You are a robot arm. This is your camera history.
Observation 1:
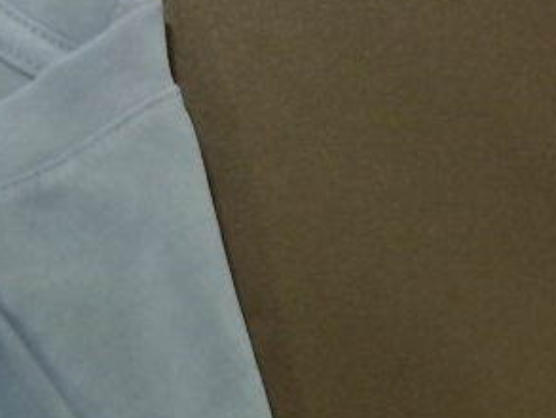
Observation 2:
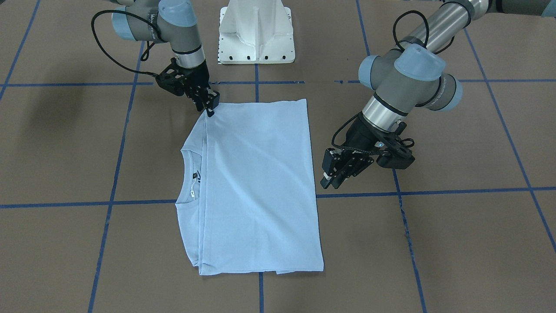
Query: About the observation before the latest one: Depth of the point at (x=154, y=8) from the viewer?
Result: 18.2cm.
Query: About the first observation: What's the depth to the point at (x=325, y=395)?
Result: 16.0cm.
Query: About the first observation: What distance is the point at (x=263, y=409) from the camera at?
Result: 16.0cm.
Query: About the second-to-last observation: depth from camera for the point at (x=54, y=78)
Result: 18.1cm.
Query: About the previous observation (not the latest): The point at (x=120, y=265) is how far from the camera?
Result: 17.0cm.
